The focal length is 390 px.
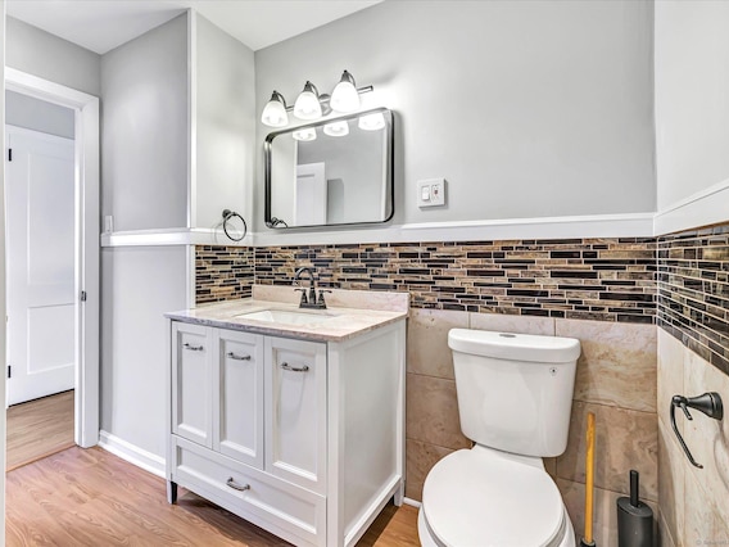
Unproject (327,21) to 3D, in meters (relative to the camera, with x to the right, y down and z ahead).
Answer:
(-0.19, -1.27, 1.98)

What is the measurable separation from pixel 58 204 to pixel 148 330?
1.83 m

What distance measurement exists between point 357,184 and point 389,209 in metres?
0.22

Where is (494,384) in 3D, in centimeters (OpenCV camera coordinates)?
(46, 40, 142)

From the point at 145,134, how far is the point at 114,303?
0.97 metres

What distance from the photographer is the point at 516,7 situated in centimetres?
158

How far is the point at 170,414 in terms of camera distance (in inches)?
68.2

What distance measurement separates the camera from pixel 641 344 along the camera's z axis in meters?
1.39

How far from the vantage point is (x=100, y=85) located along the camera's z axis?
2.29m

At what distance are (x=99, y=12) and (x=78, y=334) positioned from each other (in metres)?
1.71

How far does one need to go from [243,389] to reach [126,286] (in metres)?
1.14

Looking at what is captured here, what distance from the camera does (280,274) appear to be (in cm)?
217

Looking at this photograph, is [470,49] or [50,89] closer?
[470,49]

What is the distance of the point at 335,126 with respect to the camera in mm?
1957

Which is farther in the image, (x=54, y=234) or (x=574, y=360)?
(x=54, y=234)

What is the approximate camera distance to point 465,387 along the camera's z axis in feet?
4.87

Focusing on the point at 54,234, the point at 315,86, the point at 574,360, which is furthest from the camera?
the point at 54,234

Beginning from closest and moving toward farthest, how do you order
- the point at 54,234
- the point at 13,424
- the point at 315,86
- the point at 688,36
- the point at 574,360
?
the point at 688,36 → the point at 574,360 → the point at 315,86 → the point at 13,424 → the point at 54,234

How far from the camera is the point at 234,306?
79.0 inches

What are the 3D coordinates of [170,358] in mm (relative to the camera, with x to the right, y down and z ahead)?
(-865, 379, 1726)

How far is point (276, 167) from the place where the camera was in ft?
7.12

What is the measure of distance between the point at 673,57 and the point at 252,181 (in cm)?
189
